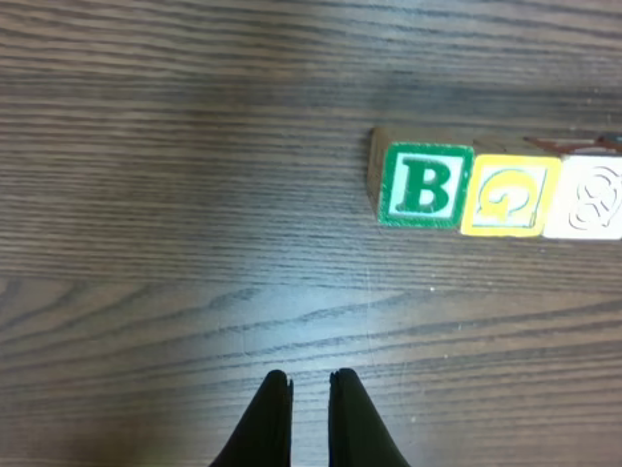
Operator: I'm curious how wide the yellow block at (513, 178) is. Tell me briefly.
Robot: 3.0 centimeters
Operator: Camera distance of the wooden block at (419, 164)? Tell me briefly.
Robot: Roughly 14.4 centimeters from the viewpoint.
